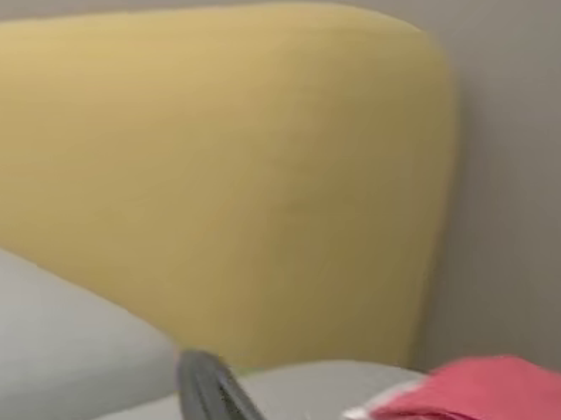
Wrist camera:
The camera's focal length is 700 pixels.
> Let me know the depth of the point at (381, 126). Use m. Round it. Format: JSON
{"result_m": 0.77}
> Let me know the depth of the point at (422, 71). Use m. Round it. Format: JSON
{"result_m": 0.82}
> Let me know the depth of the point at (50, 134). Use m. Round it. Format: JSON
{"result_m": 0.95}
